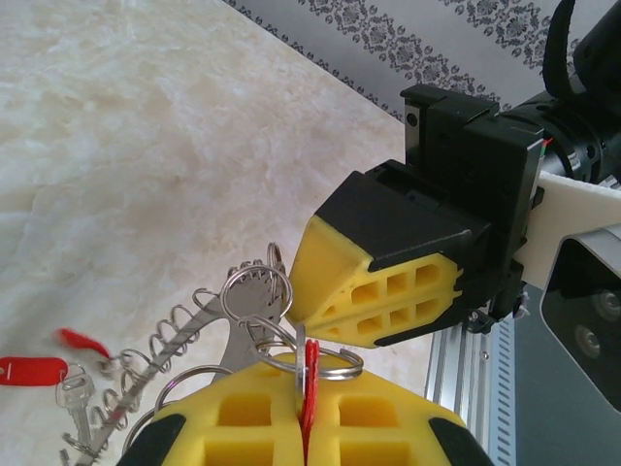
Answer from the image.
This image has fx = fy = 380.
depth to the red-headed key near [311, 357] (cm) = 7
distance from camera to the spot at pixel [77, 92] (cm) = 43
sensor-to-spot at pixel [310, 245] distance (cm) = 14
